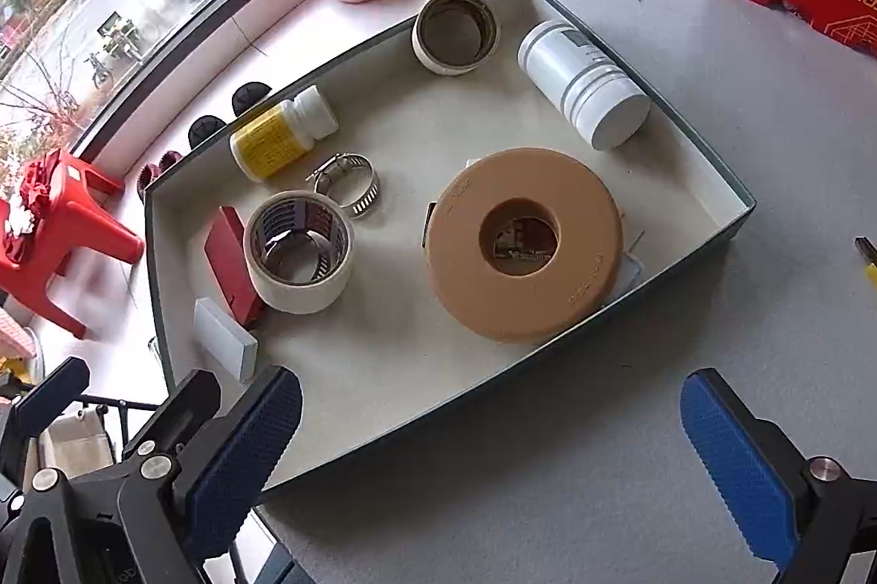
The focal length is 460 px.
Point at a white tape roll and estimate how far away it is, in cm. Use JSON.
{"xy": [304, 215], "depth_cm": 21.5}
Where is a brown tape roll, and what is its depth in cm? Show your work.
Location: (519, 281)
Opposite edges: (439, 298), (607, 189)
Apparent size = √((607 − 439)² + (298 − 189)²) = 200 px
Actual size ≈ 8.3 cm
Depth = focal length × actual size / apparent size = 460 × 8.3 / 200 = 19.1 cm
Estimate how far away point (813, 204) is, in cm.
20.7
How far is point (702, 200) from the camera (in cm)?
21.3
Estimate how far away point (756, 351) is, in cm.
18.4
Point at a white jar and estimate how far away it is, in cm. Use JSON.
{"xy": [564, 64], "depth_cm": 21.4}
